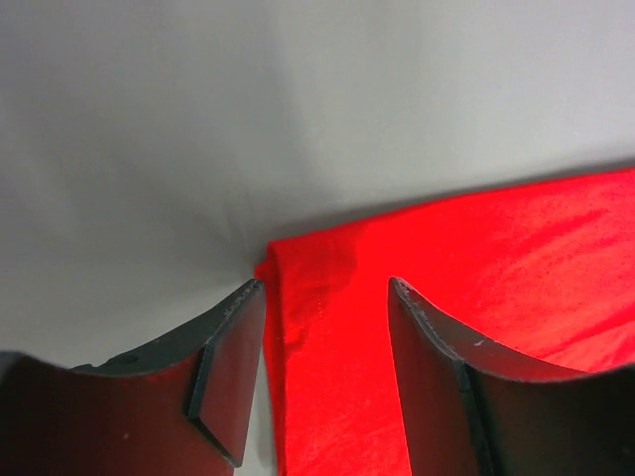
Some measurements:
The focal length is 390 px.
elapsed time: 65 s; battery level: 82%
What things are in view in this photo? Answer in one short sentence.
A red cloth, a plain grey surface and two dark gripper fingers are in view.

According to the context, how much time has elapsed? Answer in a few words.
65 s

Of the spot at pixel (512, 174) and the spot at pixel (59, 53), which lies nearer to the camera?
That's the spot at pixel (59, 53).

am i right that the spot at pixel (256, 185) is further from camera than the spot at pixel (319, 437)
Nope

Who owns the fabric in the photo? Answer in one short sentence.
The photo can't show who owns the fabric.

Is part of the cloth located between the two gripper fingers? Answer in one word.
Yes

